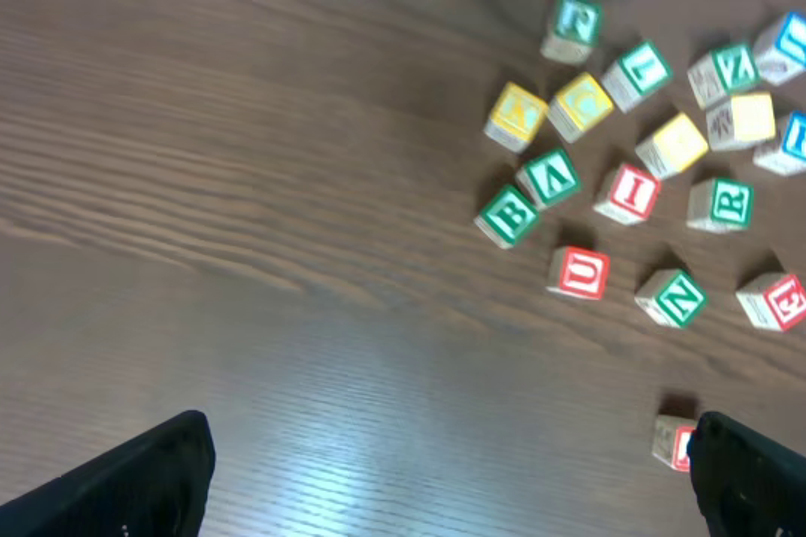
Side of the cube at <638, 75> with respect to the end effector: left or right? right
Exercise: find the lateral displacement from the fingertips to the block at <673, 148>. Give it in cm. 15.7 centimeters right
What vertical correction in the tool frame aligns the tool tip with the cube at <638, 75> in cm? 4.6 centimeters up
